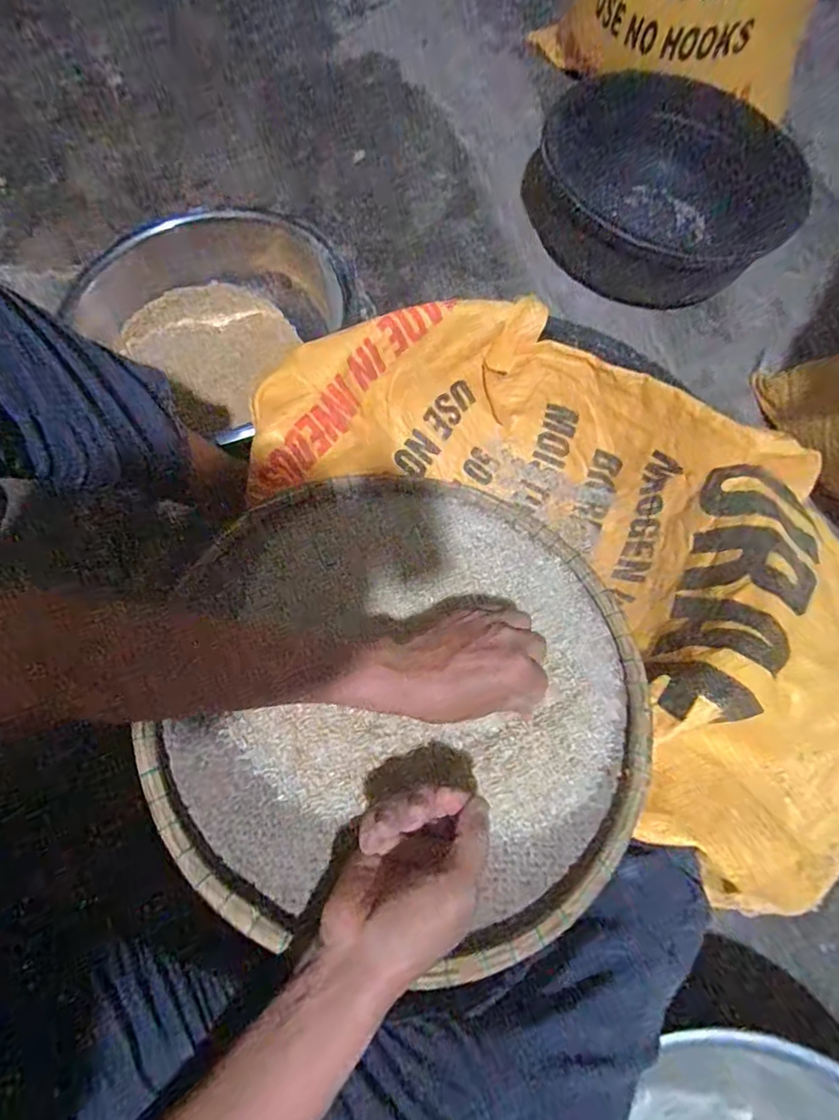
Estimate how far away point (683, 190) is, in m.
0.780
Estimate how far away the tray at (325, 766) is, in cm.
44.1
